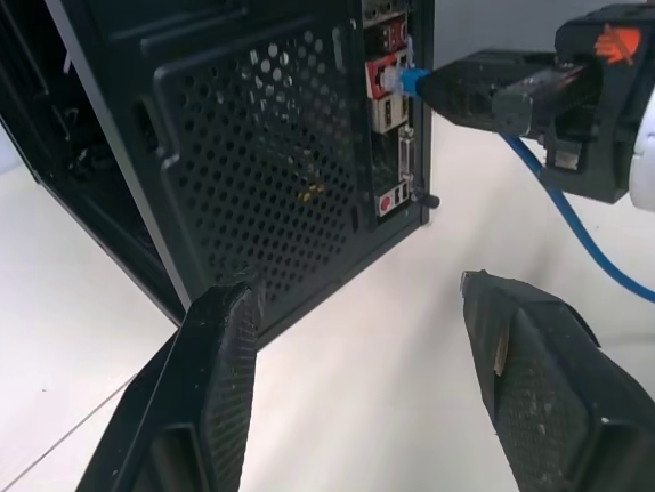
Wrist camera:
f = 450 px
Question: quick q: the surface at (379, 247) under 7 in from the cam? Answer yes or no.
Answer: No.

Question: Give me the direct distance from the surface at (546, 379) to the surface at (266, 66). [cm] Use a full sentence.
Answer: The surface at (546, 379) and the surface at (266, 66) are 17.1 cm apart.

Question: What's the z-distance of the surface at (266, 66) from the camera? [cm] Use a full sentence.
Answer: From the viewpoint of this photo, the surface at (266, 66) is 19.3 cm away.

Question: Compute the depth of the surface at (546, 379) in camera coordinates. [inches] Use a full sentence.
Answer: From the viewpoint of this photo, the surface at (546, 379) is 2.6 in away.

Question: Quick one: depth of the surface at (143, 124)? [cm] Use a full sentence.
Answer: The surface at (143, 124) has a depth from the camera of 16.7 cm.

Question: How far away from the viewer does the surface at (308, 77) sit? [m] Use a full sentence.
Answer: In camera coordinates, the surface at (308, 77) has a depth of 0.212 m.

